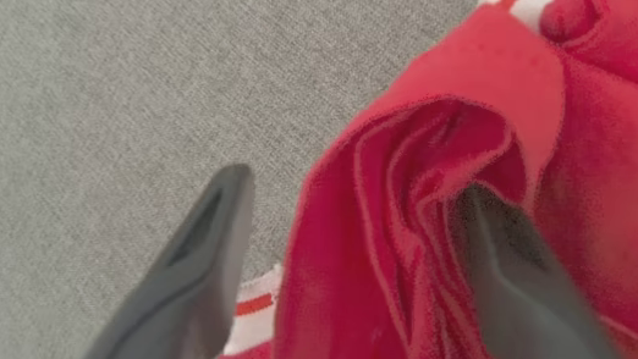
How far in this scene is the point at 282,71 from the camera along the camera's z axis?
174mm

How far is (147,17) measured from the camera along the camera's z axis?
0.201 m

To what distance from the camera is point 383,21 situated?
6.26 inches

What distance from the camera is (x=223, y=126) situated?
184 millimetres

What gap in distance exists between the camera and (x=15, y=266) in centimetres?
23.3

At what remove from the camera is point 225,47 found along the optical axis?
185 millimetres

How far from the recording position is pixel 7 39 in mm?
238
